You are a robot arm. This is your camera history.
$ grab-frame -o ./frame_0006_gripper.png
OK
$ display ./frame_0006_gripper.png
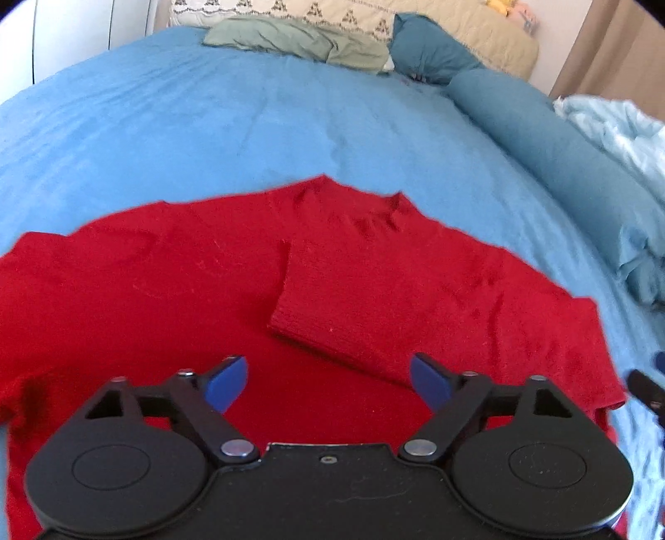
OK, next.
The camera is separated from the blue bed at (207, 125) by 0.289 m.
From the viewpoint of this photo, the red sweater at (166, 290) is 0.147 m away.
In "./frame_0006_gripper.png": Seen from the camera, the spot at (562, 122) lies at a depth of 0.487 m.
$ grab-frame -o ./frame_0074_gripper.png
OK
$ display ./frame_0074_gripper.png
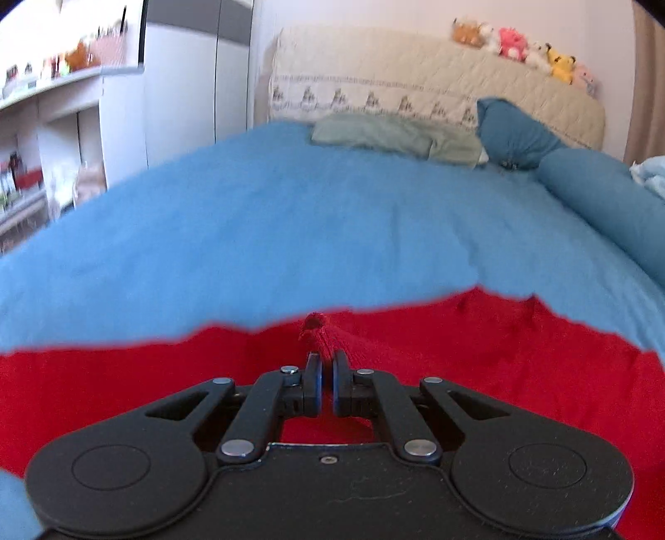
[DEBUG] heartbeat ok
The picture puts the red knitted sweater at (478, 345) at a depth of 0.230 m.
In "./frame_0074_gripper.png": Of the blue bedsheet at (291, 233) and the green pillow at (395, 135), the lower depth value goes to the blue bedsheet.
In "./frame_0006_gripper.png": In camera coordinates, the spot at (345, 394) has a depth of 0.145 m.
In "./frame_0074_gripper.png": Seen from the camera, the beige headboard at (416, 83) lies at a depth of 1.125 m.
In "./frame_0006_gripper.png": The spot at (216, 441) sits 0.062 m from the camera.
